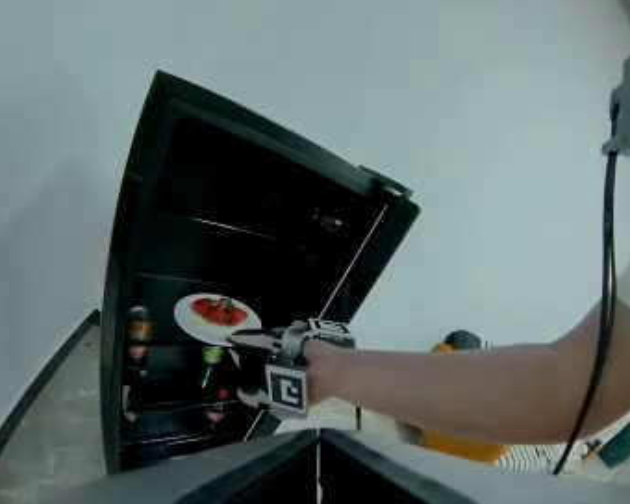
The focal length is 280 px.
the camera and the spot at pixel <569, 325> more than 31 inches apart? yes
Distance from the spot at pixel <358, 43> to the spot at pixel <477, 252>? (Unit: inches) 39.4 inches
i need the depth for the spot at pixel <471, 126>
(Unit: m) 0.979 metres
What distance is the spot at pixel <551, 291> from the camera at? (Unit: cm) 137.7 centimetres
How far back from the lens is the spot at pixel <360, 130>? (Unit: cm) 95.8 centimetres
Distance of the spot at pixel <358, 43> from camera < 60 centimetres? no
